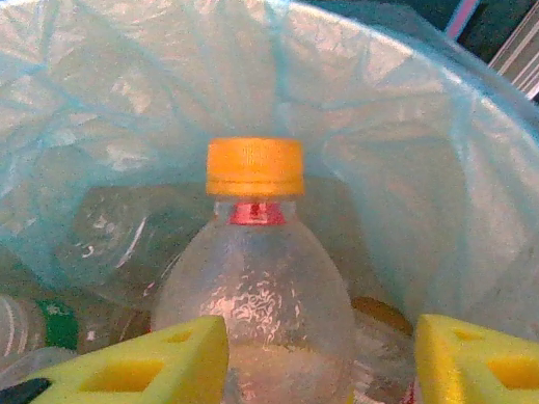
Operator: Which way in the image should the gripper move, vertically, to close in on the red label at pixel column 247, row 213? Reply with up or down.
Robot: up
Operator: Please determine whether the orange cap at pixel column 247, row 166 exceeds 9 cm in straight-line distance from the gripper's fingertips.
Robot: No
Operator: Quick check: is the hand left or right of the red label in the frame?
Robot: right
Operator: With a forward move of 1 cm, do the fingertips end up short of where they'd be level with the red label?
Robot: Yes
